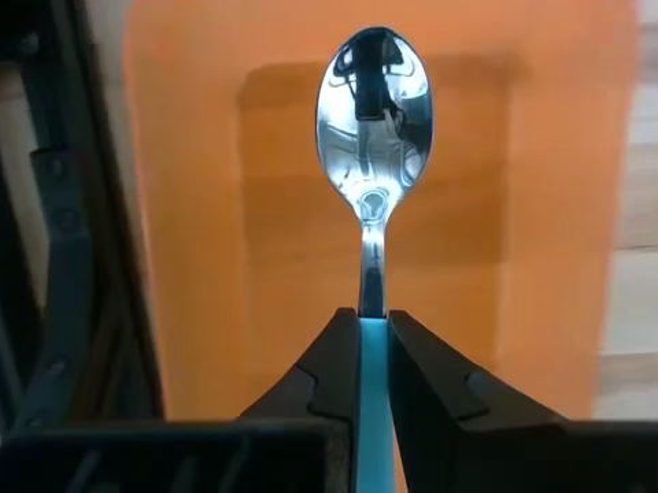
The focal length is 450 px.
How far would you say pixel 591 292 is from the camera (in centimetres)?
18.6

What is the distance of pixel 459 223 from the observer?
7.26 inches

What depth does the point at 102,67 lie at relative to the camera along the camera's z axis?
18.2cm

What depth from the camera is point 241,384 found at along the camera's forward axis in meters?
0.212

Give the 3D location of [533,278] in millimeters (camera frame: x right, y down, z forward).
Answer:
(87, 14, 187)

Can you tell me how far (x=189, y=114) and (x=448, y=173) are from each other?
10.9cm

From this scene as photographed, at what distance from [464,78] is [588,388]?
146mm

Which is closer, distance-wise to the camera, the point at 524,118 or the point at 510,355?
the point at 524,118

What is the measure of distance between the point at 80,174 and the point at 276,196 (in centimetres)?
7.6

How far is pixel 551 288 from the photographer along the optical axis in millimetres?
187

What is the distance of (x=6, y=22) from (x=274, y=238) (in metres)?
0.124

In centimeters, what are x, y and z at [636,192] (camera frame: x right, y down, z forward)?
(12.3, -2.2, 17.5)

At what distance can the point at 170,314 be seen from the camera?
0.651ft

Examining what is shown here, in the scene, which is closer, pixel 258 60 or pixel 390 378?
pixel 390 378

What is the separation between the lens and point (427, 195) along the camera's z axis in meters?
0.183

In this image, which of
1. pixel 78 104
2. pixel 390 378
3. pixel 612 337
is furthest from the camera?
pixel 612 337

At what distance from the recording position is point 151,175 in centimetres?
19.1
